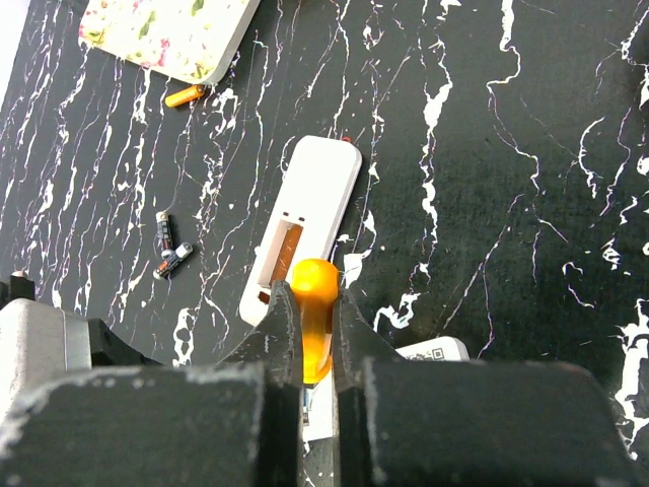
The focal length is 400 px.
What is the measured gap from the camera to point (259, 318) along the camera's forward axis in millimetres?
255

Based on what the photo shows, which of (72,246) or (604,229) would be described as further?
(72,246)

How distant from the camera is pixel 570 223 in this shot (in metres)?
0.191

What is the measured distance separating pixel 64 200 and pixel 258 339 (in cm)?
48.0

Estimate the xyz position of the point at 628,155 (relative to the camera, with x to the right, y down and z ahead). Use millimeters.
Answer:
(140, -43, 184)

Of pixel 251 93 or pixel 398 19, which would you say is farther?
pixel 251 93

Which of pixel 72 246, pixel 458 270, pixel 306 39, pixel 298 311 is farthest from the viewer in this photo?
pixel 72 246

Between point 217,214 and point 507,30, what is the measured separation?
9.31 inches

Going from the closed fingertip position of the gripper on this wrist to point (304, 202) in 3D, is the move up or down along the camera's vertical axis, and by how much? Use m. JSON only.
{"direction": "up", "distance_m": 0.048}

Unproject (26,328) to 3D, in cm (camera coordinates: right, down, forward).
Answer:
(-9.3, 2.5, 12.0)

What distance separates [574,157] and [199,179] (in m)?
0.277

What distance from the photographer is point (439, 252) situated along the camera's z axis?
222mm

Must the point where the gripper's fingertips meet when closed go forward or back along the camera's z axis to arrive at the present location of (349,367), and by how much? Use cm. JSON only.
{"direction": "back", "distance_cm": 7.2}

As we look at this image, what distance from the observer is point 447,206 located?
0.736 ft

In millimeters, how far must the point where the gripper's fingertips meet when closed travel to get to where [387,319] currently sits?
92

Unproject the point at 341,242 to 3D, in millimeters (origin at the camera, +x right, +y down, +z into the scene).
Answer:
(8, -3, 257)

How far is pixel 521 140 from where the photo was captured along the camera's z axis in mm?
210

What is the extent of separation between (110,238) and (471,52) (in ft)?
1.191

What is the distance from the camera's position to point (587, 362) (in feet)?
0.583

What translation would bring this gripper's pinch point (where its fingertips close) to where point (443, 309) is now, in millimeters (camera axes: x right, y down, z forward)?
(64, 14, 66)

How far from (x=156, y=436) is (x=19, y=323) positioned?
4.75 inches

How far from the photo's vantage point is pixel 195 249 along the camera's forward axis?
1.078 ft

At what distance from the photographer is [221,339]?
0.296 meters

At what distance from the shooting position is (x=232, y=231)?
12.18 inches

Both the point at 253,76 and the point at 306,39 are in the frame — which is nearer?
the point at 306,39

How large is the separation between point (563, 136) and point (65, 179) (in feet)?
1.690

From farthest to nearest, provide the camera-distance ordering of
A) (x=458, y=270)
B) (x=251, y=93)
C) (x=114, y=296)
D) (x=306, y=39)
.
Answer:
(x=114, y=296)
(x=251, y=93)
(x=306, y=39)
(x=458, y=270)
